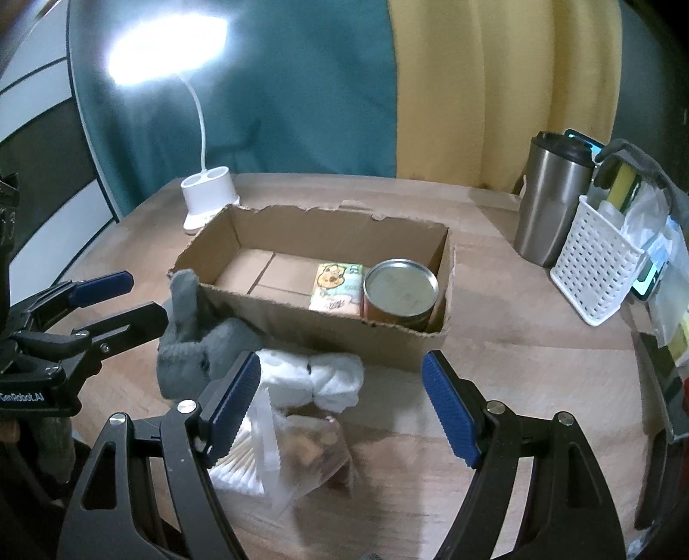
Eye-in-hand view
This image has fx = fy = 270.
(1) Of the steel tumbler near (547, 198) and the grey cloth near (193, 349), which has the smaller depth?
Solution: grey cloth
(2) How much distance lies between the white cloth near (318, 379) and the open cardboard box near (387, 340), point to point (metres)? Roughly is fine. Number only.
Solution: 0.05
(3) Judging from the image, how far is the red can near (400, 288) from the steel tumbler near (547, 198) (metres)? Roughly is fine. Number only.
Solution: 0.22
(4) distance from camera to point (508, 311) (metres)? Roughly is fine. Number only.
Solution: 0.24
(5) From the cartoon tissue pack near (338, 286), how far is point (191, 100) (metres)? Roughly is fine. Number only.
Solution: 0.55
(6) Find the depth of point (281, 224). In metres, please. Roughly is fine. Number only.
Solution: 0.29
